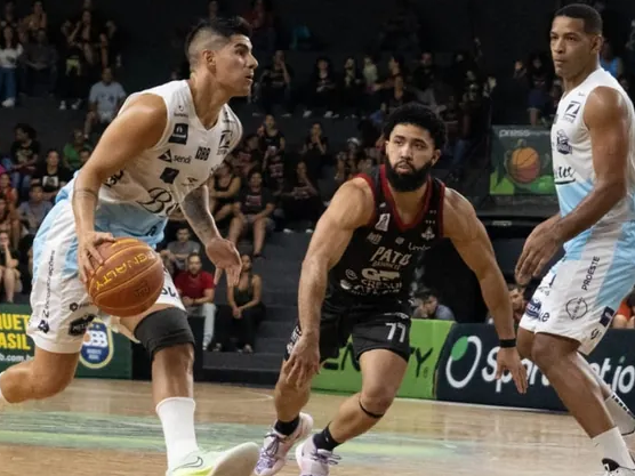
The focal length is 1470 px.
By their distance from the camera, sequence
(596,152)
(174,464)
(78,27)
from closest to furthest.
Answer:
(174,464) → (596,152) → (78,27)

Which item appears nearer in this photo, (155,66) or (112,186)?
(112,186)

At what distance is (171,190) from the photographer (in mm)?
7139

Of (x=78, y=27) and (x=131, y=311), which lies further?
(x=78, y=27)

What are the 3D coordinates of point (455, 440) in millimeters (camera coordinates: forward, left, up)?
(11632, -1088, -1598)

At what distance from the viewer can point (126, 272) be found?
6.27 metres

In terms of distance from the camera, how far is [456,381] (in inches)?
691

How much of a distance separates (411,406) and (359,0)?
13.9 metres

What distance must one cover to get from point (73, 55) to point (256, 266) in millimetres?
6133

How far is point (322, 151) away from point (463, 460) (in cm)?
1461

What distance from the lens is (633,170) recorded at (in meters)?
7.79

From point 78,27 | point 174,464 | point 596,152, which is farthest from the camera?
point 78,27

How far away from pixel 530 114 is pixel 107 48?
8.25 meters

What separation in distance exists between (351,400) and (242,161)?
1595 cm

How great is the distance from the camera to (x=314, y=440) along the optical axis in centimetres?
795

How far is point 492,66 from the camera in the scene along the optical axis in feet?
86.6

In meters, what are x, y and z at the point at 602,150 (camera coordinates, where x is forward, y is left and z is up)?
(7.61, -1.47, 0.45)

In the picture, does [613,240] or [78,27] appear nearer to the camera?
[613,240]

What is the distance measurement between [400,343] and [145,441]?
9.11 feet

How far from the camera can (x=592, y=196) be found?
24.6 feet

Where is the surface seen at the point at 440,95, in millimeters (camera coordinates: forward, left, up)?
(24407, -2035, 2366)

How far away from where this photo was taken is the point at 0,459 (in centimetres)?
832

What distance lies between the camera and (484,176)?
869 inches
